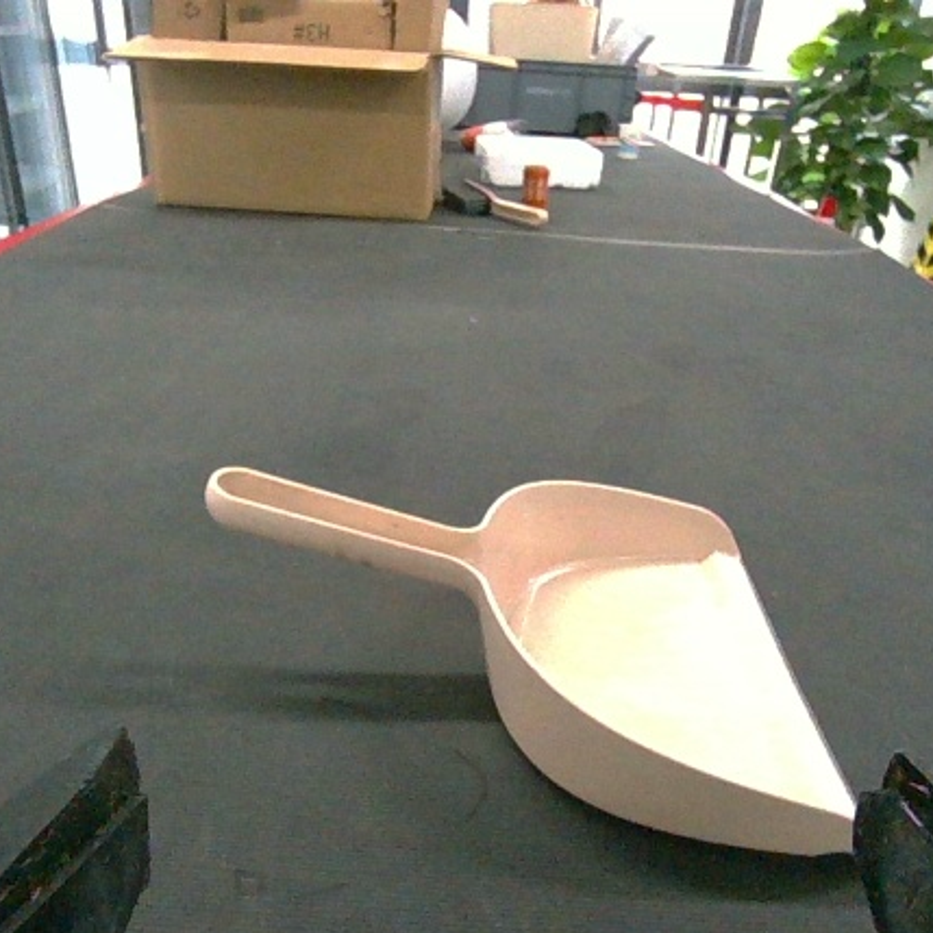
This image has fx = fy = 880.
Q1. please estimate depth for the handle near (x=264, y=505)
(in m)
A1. 0.394 metres

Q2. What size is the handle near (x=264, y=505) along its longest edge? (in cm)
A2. 11.7 centimetres

